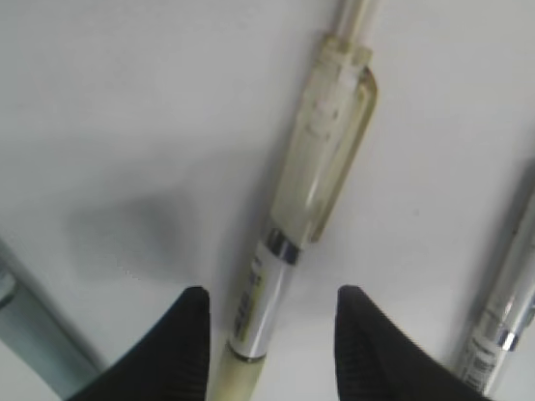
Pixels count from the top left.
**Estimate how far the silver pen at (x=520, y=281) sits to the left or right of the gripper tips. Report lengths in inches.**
right by 2.5 in

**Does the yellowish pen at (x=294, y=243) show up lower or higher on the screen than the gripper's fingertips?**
higher

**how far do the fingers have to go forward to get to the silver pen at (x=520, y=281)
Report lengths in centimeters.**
0.5 cm

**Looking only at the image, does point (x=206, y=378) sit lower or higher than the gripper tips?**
lower

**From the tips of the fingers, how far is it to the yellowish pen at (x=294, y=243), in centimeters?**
2.3 cm

